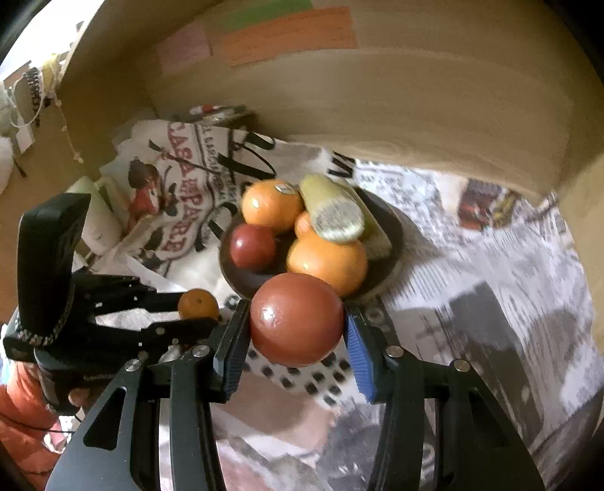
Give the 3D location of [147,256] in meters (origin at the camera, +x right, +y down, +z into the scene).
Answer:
(-0.210, 0.009, 0.283)

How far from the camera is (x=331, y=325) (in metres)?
0.099

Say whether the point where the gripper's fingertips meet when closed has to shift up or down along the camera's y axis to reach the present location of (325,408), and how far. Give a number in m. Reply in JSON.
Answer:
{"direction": "down", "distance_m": 0.075}

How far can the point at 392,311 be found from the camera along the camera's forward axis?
0.182 meters

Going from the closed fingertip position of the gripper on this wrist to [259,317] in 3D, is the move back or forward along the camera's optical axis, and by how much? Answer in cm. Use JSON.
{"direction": "back", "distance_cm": 3.0}

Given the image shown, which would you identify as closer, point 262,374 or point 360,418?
point 360,418

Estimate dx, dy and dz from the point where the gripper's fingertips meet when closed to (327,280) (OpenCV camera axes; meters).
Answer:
(0.022, -0.015, 0.037)

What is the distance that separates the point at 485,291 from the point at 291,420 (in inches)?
8.02

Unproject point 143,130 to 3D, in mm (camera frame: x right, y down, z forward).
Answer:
(-255, -201, 291)

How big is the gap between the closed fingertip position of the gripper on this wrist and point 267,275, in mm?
100

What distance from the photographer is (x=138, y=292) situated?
165 millimetres

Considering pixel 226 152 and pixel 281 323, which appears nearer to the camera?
pixel 281 323

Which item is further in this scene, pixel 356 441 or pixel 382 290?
pixel 382 290

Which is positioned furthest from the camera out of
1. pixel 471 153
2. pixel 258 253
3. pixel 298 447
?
pixel 471 153

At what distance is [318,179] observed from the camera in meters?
0.220

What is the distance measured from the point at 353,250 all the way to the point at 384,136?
20.9cm

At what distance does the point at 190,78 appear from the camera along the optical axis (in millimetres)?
319

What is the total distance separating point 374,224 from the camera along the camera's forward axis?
207mm

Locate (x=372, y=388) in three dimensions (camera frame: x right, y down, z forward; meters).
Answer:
(0.025, 0.045, 0.063)

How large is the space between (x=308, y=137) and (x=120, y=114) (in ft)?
1.362

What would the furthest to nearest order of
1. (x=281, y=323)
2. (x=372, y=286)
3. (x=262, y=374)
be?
(x=372, y=286), (x=262, y=374), (x=281, y=323)

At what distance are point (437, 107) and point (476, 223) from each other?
158 mm

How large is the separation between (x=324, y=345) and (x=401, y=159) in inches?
11.53

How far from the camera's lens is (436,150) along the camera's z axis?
10.00 inches

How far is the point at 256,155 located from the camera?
303mm

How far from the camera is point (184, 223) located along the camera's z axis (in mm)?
323

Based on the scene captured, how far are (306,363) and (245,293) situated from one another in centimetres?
11.2
